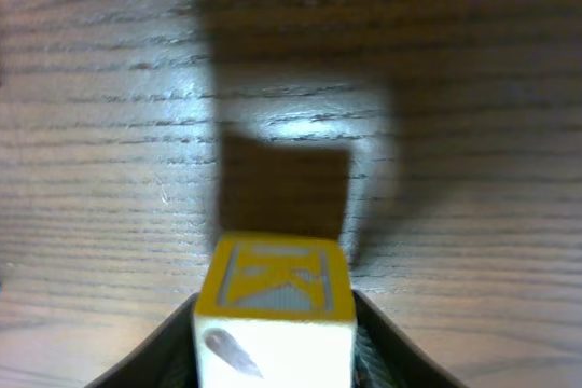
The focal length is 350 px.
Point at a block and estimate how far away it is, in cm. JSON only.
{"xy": [275, 308], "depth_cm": 6.8}
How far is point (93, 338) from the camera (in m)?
0.147
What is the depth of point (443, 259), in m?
0.088
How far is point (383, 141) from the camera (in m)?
0.067
